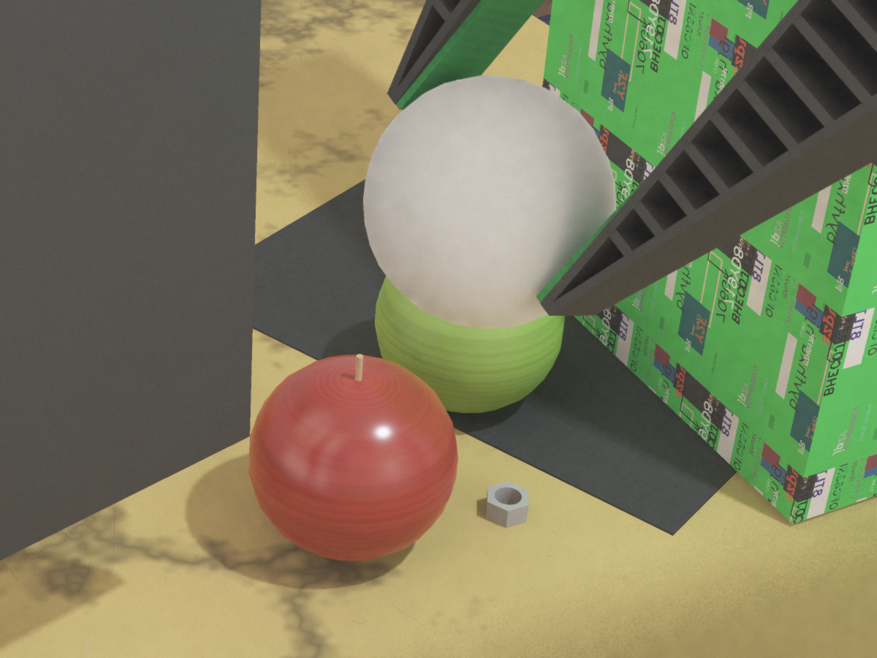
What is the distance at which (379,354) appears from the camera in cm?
81.9

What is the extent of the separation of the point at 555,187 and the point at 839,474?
15.42 inches

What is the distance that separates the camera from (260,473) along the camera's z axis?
680 mm

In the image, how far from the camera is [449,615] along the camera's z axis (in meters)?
0.69

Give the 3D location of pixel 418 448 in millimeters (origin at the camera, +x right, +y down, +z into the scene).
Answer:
(-7, 43, 672)

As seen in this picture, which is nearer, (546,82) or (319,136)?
(546,82)

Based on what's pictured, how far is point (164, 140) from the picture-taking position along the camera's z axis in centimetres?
54.4

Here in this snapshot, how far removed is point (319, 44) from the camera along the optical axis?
1.07 meters

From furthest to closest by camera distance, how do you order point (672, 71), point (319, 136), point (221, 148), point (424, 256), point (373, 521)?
point (319, 136), point (672, 71), point (373, 521), point (221, 148), point (424, 256)

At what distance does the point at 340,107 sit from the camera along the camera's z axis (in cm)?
101.0

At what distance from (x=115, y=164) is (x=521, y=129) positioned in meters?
0.19

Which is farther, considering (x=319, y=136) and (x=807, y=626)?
(x=319, y=136)

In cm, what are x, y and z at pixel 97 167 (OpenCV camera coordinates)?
(-9.6, -4.6, 53.0)

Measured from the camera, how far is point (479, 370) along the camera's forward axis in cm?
74.8

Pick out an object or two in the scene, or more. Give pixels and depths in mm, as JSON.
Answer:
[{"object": "ball", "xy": [484, 198], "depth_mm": 380}]

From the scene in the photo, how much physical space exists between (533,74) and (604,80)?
274 mm

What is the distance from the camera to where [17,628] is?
664mm

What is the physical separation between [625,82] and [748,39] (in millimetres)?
86
